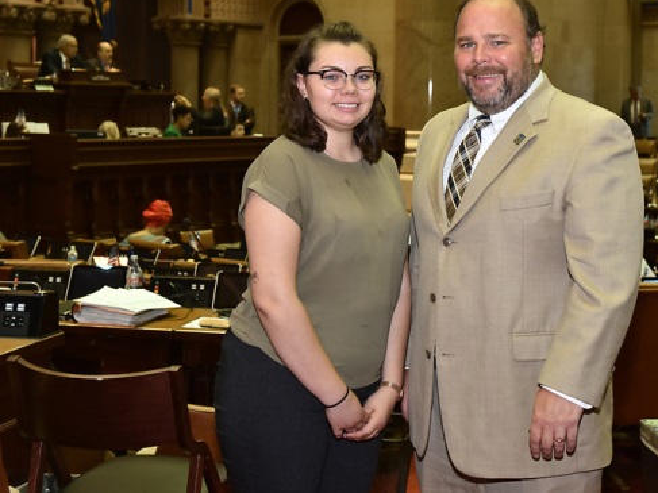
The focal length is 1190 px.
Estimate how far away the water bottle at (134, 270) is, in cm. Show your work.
Edge pixels: (136, 254), (133, 289)
True size across the view ≈ 14.4 cm
Size in the image = √((136 − 133)² + (289 − 254)²) = 35 px
Depth = focal length × true size ÷ size in the image = 1190 × 14.4 ÷ 35 = 489.6 cm
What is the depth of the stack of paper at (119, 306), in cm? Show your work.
Edge pixels: (73, 302), (180, 307)
True size across the view ≈ 38.6 cm
Size in the image = √((180 − 73)² + (307 − 302)²) = 107 px
Depth = focal length × true size ÷ size in the image = 1190 × 38.6 ÷ 107 = 429.3 cm
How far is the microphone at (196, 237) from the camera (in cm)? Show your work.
Edge pixels: (185, 218), (203, 260)
True size across the view ≈ 28.8 cm
Size in the image = √((203 − 185)² + (260 − 218)²) = 46 px
Depth = focal length × true size ÷ size in the image = 1190 × 28.8 ÷ 46 = 745.0 cm
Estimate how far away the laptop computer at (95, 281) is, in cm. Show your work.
Edge pixels: (69, 280), (125, 284)
True size across the view ≈ 22.9 cm
Size in the image = √((125 − 69)² + (284 − 280)²) = 56 px
Depth = focal length × true size ÷ size in the image = 1190 × 22.9 ÷ 56 = 486.6 cm
